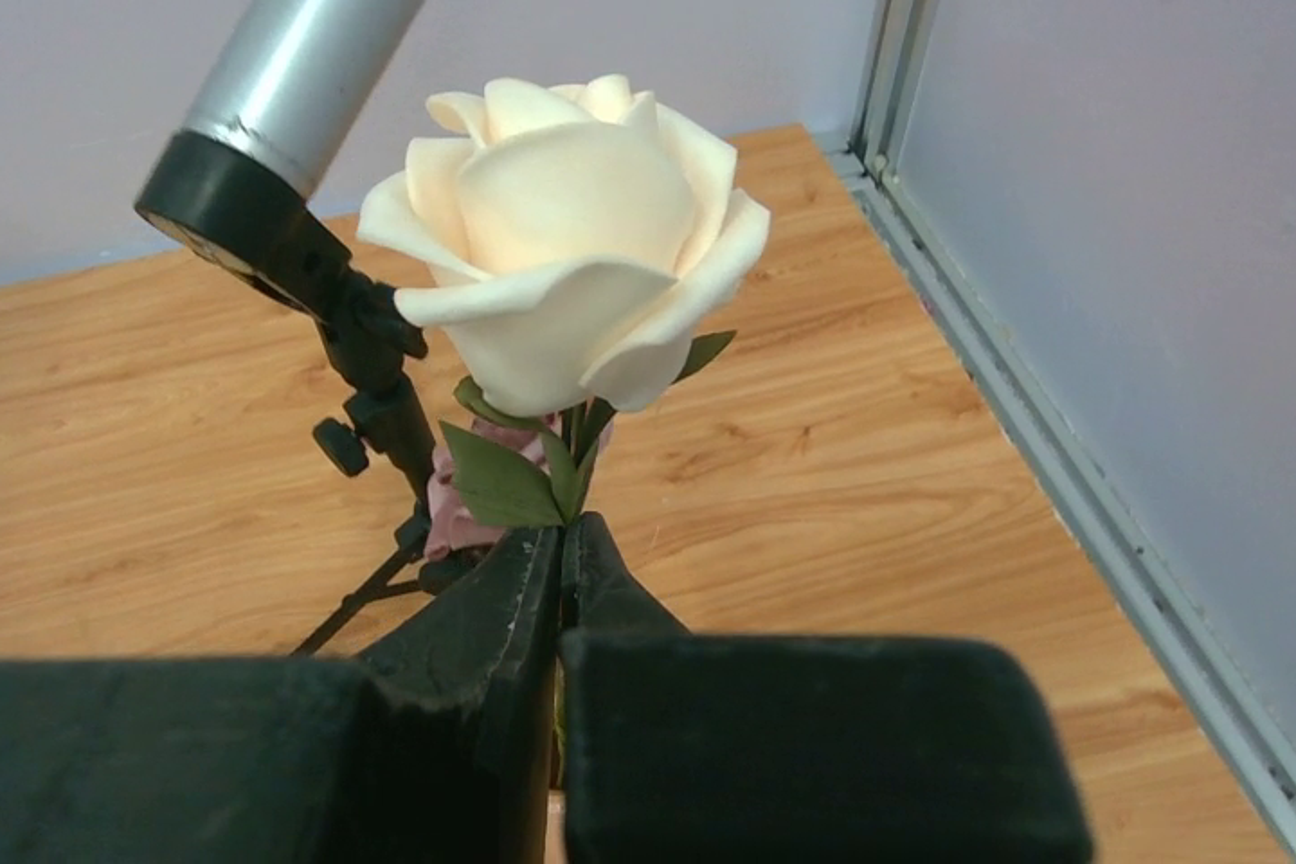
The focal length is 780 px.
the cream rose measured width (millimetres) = 41
